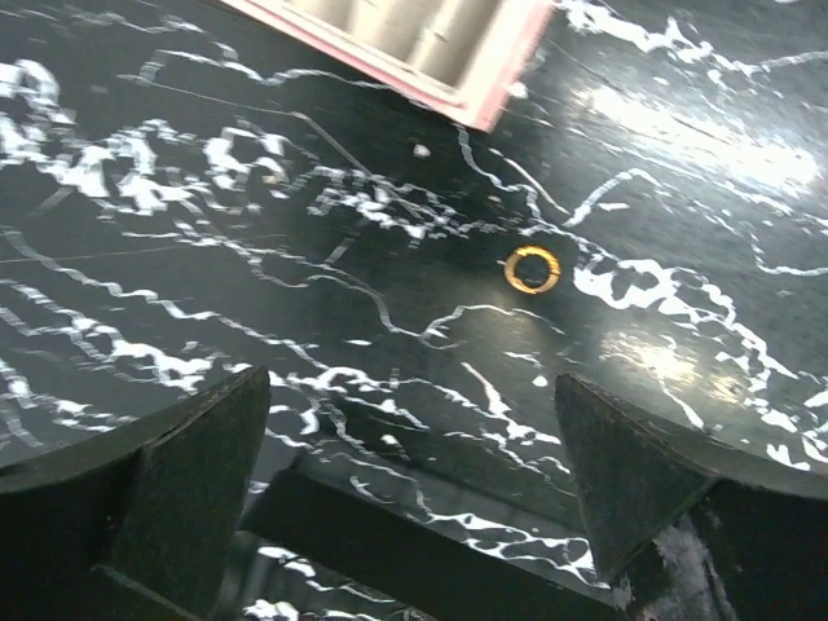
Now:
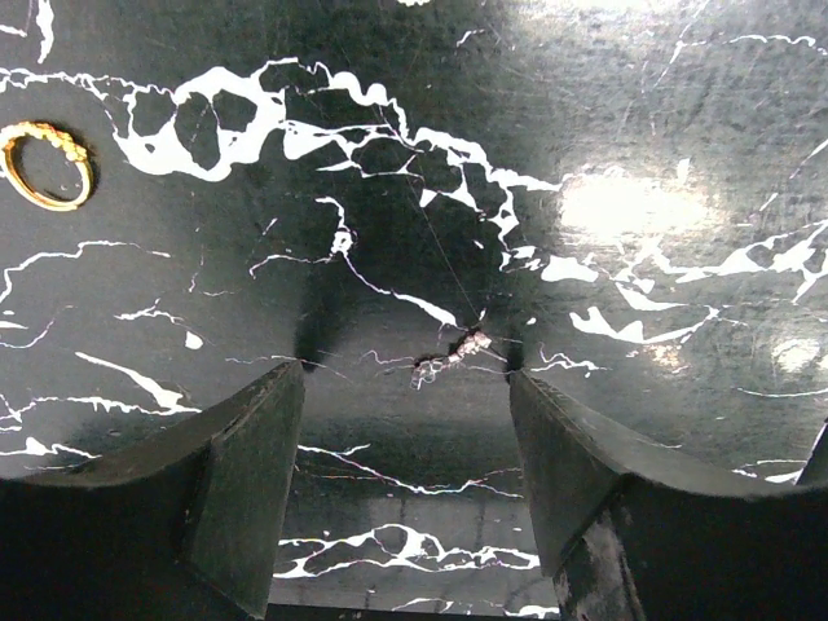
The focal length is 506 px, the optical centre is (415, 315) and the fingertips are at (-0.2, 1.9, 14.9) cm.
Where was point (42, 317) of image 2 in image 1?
[460, 336]
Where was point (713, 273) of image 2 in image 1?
out of view
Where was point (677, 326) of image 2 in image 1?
out of view
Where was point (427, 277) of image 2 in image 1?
[698, 396]
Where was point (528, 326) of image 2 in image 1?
[741, 442]
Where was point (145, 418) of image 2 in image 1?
[474, 414]
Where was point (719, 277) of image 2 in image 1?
out of view
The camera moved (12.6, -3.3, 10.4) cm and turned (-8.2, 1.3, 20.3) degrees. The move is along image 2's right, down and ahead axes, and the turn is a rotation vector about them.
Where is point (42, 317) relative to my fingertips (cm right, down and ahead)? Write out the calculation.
In image 1: (460, 336)
Lens distortion: small
Without the rotation = (460, 336) rotated by (8.2, -1.3, -20.3) degrees = (441, 250)
Parallax in x = 441 - 42 = 399 px
Pixels from centre = 441 - 415 = 26 px
Depth = (focal length * move right - pixels from centre * move ahead) / parallax = (506 * 12.6 - 26 * 10.4) / 399 = (6375.6 - 270.4) / 399 = 6105.2 / 399 = 15.3 cm
Right of the camera ~ -11.5 cm
Down from the camera ~ 0.1 cm
Offset = (right, down, depth) - fingertips = (-11.5, 0.1, 15.3) - (-0.2, 1.9, 14.9) = (-11.3, -1.8, 0.4) cm
Between the fingers? no
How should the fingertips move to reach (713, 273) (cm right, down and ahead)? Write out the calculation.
In image 1: out of view, so can't triangulate
Depth by eye ~ 13.3 cm
Right of the camera = (x - centre x) * depth / focal length = (713 - 415) * 13.3 / 506 = 7.8 cm
Down from the camera = (y - centre y) * depth / focal length = (273 - 315) * 13.3 / 506 = -1.1 cm
Offset = (right, down, depth) - fingertips = (7.8, -1.1, 13.3) - (-0.2, 1.9, 14.9) = (8.0, -3.0, -1.6) cm
Between the fingers? no
